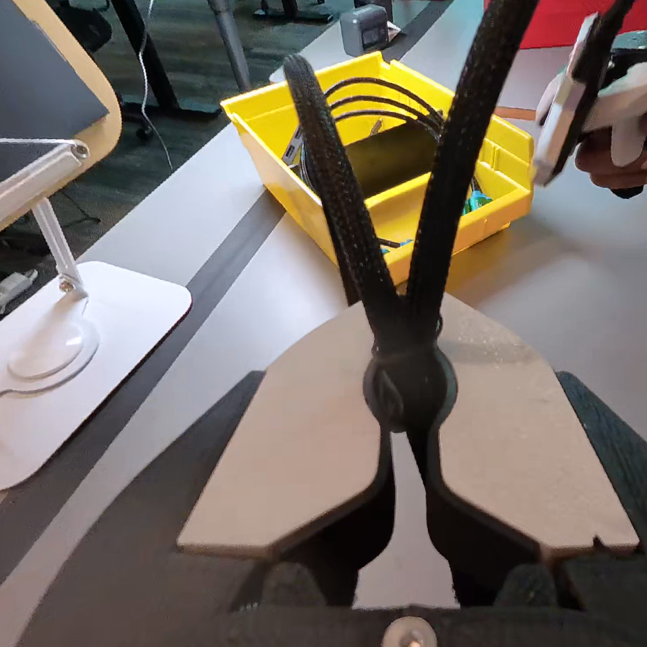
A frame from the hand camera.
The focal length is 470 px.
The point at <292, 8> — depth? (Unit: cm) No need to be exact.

313 centimetres

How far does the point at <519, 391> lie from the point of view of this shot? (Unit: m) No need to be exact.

0.08 metres

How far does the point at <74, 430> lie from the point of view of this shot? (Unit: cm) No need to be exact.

43 centimetres

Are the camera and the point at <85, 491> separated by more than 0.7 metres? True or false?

False

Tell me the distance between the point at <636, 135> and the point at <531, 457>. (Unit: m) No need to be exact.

0.32 metres

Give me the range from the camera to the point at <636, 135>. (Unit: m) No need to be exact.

0.28 metres

